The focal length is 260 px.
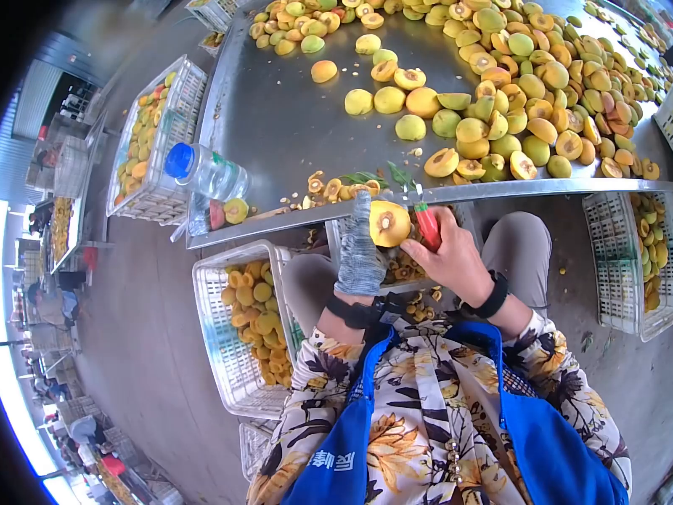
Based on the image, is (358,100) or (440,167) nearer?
(440,167)

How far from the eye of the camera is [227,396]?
72.7 cm

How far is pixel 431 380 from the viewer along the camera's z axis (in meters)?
0.25

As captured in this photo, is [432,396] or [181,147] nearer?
[432,396]

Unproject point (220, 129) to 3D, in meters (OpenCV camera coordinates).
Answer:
(-0.341, -0.348, 0.628)

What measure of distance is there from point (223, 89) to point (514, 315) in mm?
916

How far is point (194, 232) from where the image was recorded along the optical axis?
21.42 inches

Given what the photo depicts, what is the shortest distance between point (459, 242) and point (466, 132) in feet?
0.81

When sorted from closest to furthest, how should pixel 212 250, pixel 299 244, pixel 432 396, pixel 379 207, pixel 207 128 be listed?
pixel 432 396 → pixel 379 207 → pixel 207 128 → pixel 299 244 → pixel 212 250

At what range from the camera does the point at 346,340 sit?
1.075 feet

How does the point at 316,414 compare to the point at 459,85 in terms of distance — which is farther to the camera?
the point at 459,85

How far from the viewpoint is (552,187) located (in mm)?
322

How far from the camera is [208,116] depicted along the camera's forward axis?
60.3 centimetres

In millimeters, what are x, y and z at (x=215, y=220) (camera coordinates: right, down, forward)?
(-273, -72, 534)

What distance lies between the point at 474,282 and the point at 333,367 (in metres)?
0.21

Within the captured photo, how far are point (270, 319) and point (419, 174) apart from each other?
63.4 centimetres

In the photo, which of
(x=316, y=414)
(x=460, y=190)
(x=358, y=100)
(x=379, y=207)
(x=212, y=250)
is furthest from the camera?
(x=212, y=250)

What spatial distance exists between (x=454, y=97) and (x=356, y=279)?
38.5cm

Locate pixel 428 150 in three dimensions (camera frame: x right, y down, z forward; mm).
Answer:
(172, -201, 450)

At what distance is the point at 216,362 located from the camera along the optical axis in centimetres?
74.2

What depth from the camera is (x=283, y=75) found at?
0.58 meters

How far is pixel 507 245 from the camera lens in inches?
14.09

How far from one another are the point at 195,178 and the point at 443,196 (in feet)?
1.78
